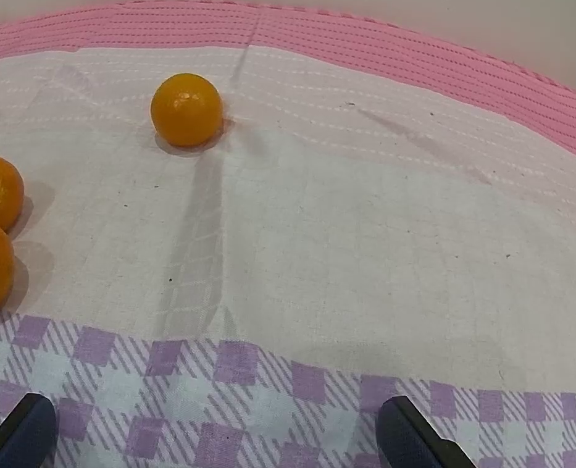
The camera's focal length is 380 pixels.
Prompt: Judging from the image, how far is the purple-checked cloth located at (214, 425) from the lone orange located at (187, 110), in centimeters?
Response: 13.4 cm.

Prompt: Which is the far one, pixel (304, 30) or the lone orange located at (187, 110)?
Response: Pixel (304, 30).

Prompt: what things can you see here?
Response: three round orange fruits, a white cloth with pink and purple checked bands, and the dark tips of a gripper.

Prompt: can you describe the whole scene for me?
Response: a few round orange fruits sit on a pale cloth, with one off on its own near the top and two partly cut off at the left edge. the cloth has a purple checked band near the bottom and a pink band near the top, and most of the right side is empty. two dark gripper tips poke in along the bottom edge.

